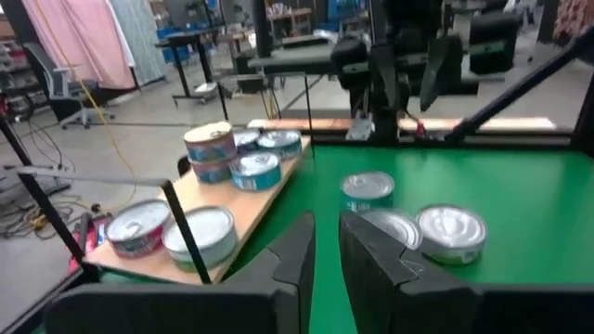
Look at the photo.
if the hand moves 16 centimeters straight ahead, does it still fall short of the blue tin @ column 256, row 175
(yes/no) Yes.
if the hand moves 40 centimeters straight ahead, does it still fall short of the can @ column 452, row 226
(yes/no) No.
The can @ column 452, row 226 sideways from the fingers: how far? Around 18.2 centimeters right.
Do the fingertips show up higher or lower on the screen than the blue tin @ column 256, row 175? In the picture, the fingertips appear lower than the blue tin @ column 256, row 175.
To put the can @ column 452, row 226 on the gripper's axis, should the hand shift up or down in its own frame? In the tool frame, pointing straight at the can @ column 452, row 226 requires the gripper to move down.
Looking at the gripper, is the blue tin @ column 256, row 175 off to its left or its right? Left, as far as I can tell.
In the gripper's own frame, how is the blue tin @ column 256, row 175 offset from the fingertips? The gripper should go 7.8 centimeters left, 11.3 centimeters down and 34.0 centimeters forward.
